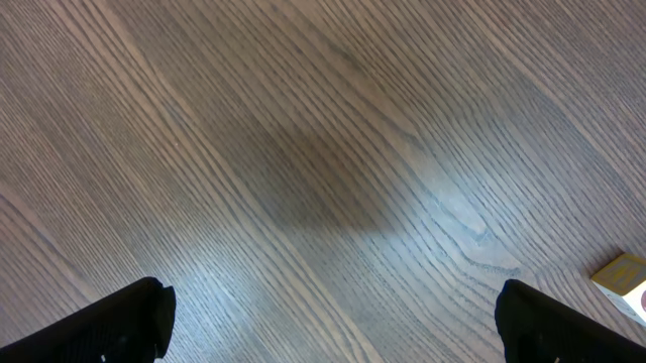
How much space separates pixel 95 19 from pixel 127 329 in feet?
0.90

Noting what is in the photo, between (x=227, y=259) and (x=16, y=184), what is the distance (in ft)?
0.64

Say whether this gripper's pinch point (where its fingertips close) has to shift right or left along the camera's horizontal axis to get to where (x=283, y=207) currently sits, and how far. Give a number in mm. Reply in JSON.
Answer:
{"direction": "left", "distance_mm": 31}

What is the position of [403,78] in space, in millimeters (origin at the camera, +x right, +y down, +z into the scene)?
(56, -75, 235)

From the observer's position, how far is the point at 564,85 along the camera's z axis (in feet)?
0.73

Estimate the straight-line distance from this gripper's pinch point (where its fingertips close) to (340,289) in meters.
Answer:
0.17

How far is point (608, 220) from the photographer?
0.746 ft

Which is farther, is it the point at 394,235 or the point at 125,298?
the point at 394,235

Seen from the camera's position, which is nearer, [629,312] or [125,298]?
[125,298]

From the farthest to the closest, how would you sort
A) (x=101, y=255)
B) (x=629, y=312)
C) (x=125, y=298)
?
(x=101, y=255), (x=629, y=312), (x=125, y=298)

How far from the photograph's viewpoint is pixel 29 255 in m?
0.28

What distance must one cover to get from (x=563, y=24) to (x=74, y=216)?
399 mm

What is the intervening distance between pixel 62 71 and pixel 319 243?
250 mm

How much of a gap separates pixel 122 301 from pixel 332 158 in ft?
0.59

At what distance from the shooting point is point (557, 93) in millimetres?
225

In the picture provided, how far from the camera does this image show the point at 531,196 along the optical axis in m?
0.23

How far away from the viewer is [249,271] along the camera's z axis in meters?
0.26

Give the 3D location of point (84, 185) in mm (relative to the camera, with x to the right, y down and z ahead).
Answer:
(-199, 2, 268)

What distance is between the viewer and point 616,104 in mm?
221

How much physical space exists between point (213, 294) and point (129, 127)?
0.492ft

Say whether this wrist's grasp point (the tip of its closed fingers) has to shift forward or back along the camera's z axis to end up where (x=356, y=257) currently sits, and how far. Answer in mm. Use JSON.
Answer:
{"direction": "forward", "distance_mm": 153}

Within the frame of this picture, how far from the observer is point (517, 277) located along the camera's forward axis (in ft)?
0.78

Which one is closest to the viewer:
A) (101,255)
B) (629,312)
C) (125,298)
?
(125,298)

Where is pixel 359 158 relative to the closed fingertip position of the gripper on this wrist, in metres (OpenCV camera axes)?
(0.027, -0.051, 0.147)

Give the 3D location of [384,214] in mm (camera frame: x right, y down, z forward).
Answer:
(44, 23, 244)

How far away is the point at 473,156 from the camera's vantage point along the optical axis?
0.23 m
